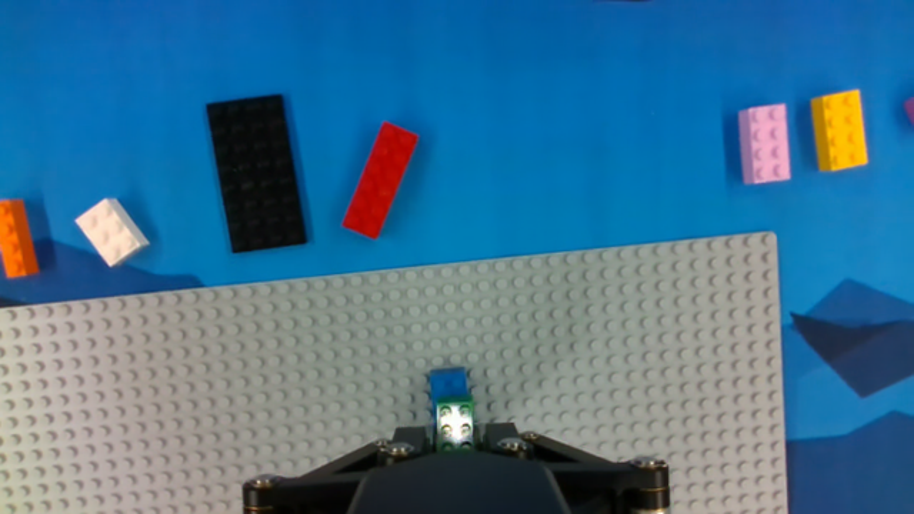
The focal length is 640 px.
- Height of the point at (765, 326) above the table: 0 millimeters
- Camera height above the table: 284 millimeters
